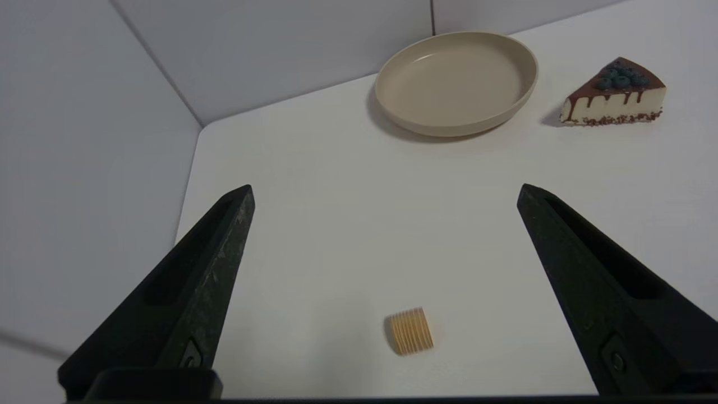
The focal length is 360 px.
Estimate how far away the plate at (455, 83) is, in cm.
45.6
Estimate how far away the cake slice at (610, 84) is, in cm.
38.4
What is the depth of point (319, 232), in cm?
40.9
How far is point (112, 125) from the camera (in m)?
0.408
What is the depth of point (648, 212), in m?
0.330
